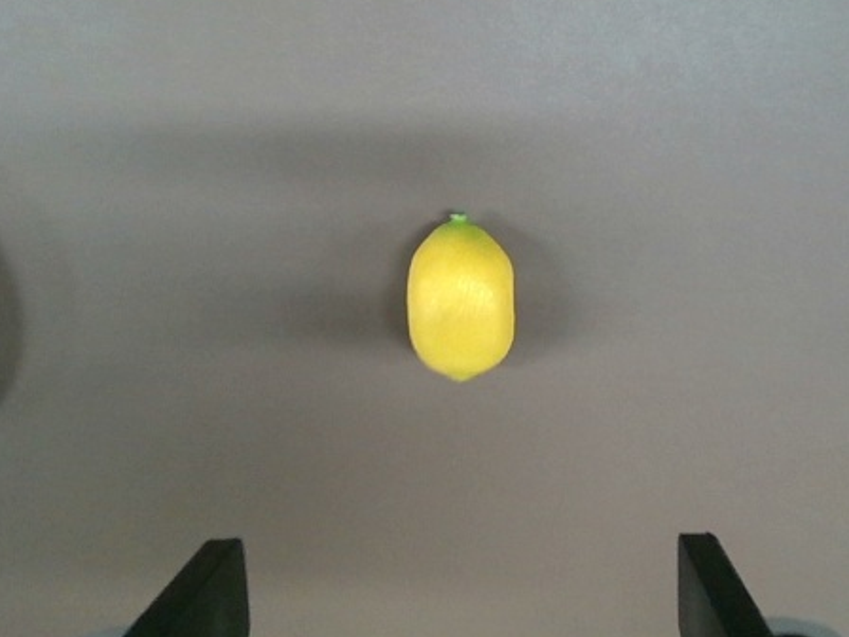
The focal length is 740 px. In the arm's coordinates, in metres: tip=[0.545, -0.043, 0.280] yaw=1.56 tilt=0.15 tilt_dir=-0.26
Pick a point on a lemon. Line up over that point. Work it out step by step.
Lemon: at (459, 279)
Spot straight below the gripper: (504, 272)
Gap right in the image ≈ -0.023 m
Gap up in the image ≈ -0.001 m
Image right, in the arm's axes = (cos(yaw), sin(yaw)) = (cos(1.56), sin(1.56)) = (0.011, 1.000)
Image up, in the arm's axes = (-sin(yaw), cos(yaw)) = (-1.000, 0.011)
Move = gap right × image right + gap up × image up = -0.023 × (0.011, 1.000) + (-0.001) × (-1.000, 0.011) = (0.001, -0.023) m
Goal = tip + move = (0.545, -0.043) + (0.001, -0.023) = (0.546, -0.066) m
Length of the move = √(0.001² + (-0.023)²) = 0.023 m
Lined up before the move (within 0.02 m)? 0.023 ≥ 0.02, so no
